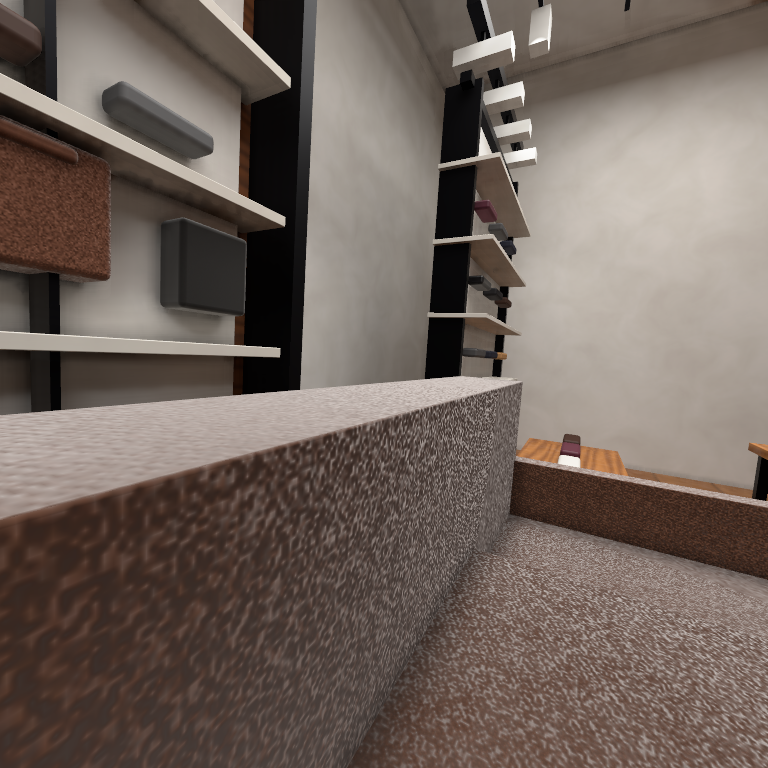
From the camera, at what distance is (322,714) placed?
0.760 feet

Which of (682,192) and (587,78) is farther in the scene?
(587,78)

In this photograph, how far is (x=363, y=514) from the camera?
0.254 m

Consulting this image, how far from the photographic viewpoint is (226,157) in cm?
106.6

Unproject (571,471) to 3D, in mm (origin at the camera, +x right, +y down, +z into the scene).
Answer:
(442, 206, 852)

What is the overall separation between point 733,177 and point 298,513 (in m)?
4.088

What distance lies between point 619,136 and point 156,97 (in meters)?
3.674

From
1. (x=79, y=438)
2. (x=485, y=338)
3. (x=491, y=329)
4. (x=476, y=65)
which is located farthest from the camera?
(x=485, y=338)

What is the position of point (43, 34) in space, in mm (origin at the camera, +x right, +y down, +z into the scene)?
(-604, -620, 641)

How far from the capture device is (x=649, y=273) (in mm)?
3036

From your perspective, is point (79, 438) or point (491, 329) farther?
point (491, 329)

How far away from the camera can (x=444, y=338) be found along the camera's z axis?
202.4 cm

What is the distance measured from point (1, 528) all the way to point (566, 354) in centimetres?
374.0

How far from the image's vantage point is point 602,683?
354 mm

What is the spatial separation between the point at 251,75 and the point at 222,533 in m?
1.329

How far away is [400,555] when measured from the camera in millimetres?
320

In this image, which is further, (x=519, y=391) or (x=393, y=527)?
(x=519, y=391)

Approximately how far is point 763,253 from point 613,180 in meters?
1.234

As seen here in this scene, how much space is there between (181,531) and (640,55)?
14.972ft

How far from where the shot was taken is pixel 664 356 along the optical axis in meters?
3.012

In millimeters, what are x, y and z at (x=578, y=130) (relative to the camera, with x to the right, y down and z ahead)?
(1741, -2270, 3235)

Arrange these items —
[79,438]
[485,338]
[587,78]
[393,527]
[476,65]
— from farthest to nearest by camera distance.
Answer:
[587,78] → [485,338] → [476,65] → [393,527] → [79,438]

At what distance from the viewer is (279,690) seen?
0.192 meters
